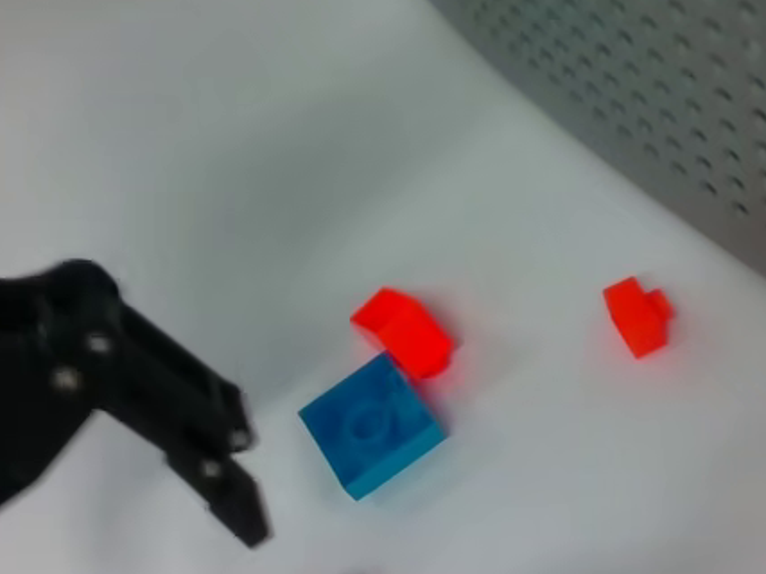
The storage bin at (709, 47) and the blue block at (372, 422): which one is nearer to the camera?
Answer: The storage bin
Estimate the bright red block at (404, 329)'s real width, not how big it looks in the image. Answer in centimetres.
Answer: 1.7 centimetres
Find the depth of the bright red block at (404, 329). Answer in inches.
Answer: 12.6 inches
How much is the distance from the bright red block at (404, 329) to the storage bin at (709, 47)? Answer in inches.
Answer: 5.0 inches
